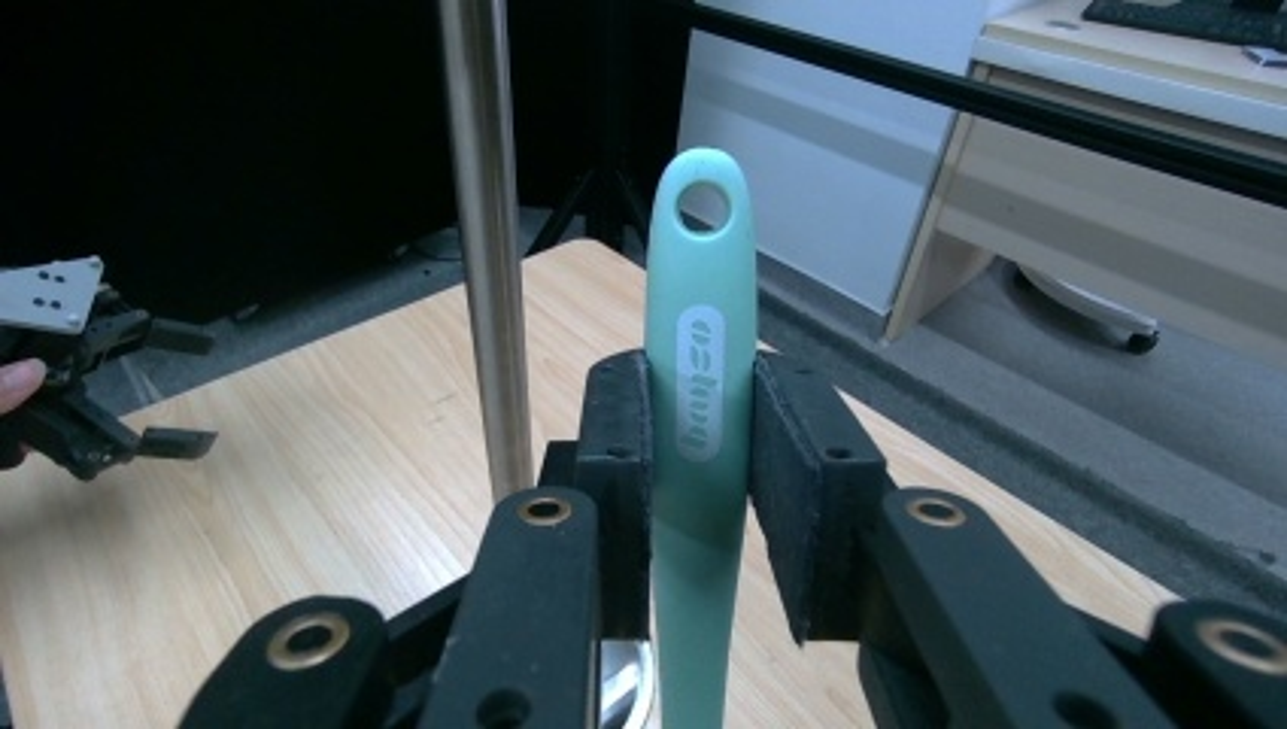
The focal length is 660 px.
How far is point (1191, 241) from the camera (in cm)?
113.3
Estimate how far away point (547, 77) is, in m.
1.735
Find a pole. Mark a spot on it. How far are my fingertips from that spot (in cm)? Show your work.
Where the fingertips would meet: at (694, 402), depth ≈ 11.2 cm
Pole: at (490, 229), depth ≈ 20.1 cm
Ahead = object depth − fingertip depth = 20.1 − 11.2 = 8.9 cm
Right of the fingertips ≈ -5.5 cm
Down from the fingertips ≈ -4.7 cm
Distance = √(ahead² + right² + down²) = √(8.9² + (-5.5)² + (-4.7)²) = 11.5 cm
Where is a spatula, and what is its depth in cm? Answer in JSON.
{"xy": [699, 399], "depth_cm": 10.1}
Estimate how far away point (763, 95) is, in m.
1.603
